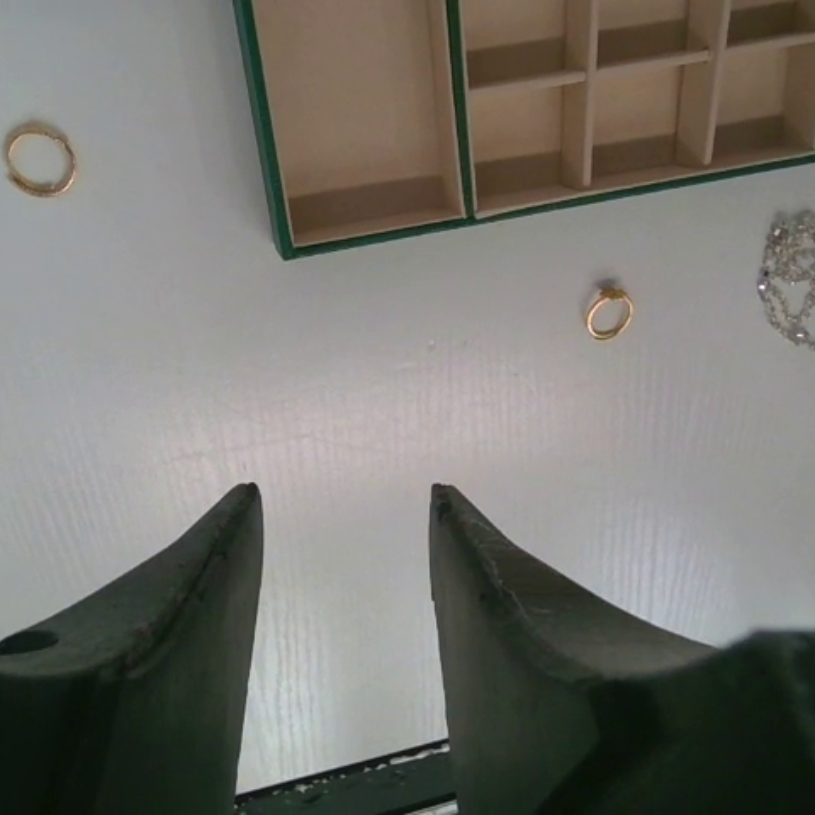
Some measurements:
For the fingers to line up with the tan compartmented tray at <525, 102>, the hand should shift sixty-five millimetres to the right.
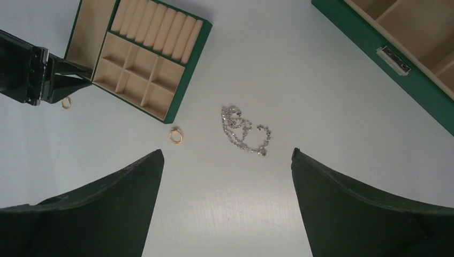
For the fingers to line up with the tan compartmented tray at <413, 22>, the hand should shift two hundred eight millimetres to the right.
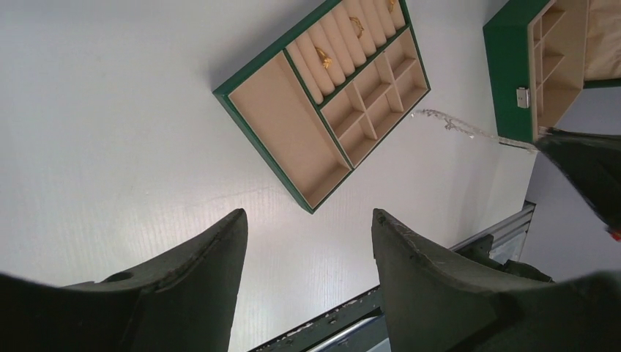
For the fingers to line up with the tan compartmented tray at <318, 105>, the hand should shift eight millimetres to the right.
